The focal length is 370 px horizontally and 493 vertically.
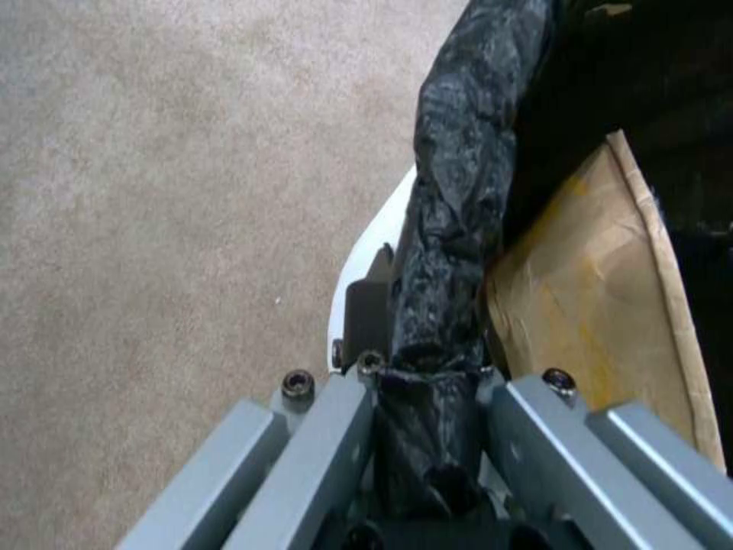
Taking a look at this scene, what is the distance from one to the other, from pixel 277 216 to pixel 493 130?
18.04 inches

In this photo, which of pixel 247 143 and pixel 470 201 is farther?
pixel 247 143

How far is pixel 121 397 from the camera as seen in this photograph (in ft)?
1.28

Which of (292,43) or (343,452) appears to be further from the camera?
(292,43)

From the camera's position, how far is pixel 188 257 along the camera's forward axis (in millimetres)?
470

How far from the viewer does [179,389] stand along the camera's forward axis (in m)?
0.41

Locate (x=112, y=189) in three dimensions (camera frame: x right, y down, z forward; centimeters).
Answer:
(-32.2, -7.9, 47.5)

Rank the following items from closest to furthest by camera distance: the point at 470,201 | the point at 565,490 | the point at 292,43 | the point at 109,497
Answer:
the point at 565,490, the point at 470,201, the point at 109,497, the point at 292,43

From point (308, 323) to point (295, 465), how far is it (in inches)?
16.27

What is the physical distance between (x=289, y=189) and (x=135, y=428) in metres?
0.30

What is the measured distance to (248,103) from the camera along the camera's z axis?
23.52 inches

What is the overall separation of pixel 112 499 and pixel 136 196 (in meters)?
0.27

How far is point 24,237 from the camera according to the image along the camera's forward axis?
422 mm

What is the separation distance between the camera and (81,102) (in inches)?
20.05

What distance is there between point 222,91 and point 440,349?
0.60m

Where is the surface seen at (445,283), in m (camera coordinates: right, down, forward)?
(0.020, 0.002, 0.096)

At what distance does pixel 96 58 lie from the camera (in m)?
0.55

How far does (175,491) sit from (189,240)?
45.6cm

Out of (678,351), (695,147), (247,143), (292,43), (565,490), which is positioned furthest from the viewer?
(292,43)

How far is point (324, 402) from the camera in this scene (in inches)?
3.50

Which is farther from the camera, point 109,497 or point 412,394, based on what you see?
point 109,497

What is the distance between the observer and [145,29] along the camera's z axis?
596 millimetres

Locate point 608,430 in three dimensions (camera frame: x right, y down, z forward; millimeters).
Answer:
(54, 27, 84)
